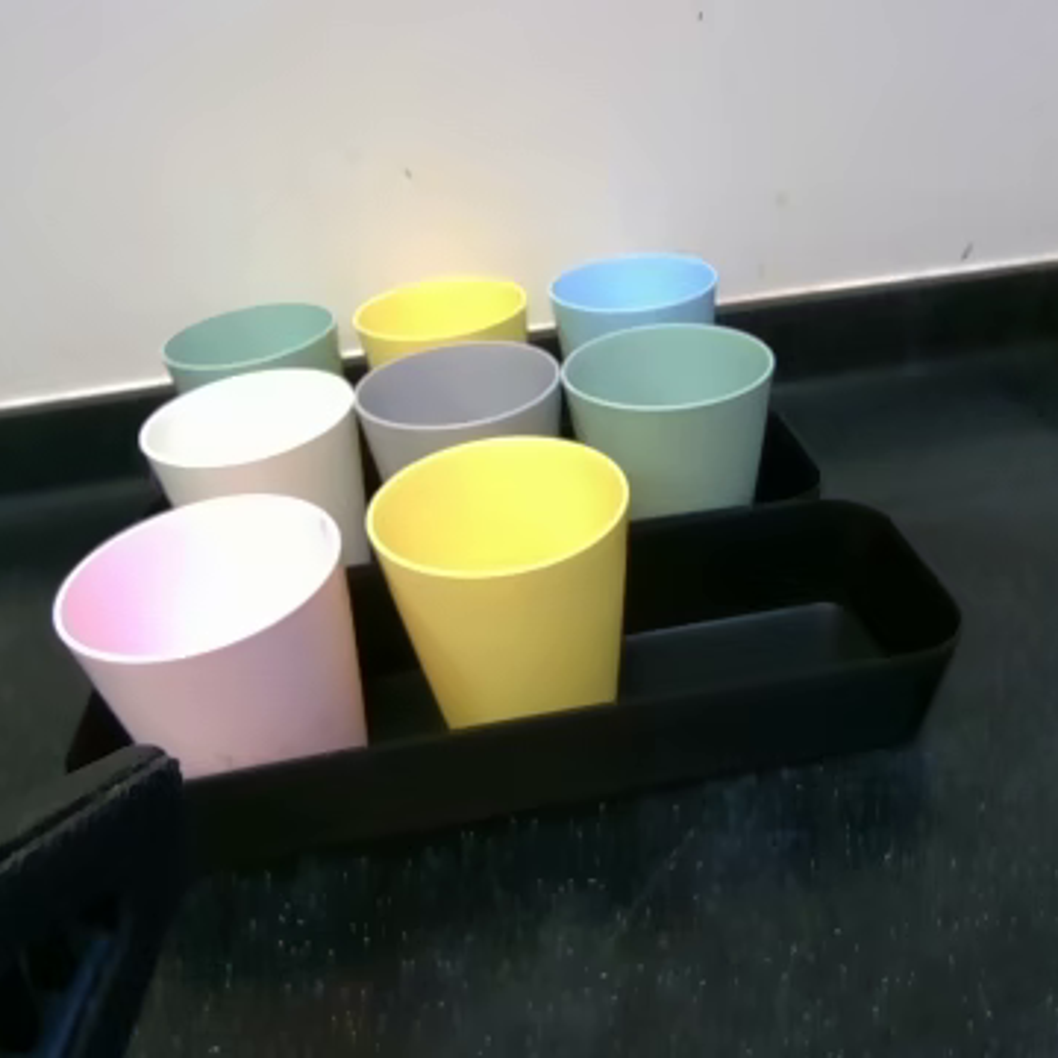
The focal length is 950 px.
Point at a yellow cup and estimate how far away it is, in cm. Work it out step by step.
Pixel: (506, 574)
Opposite edges: (392, 599), (624, 558)
Span in pixels = √((624 − 392)² + (599 − 558)²) = 236 px
True span ≈ 6.6 cm
Distance from the camera = focal length × true span / span in pixels = 950 × 6.6 / 236 = 26.6 cm
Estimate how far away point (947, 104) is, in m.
0.506
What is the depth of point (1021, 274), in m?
0.546
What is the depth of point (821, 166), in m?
0.511
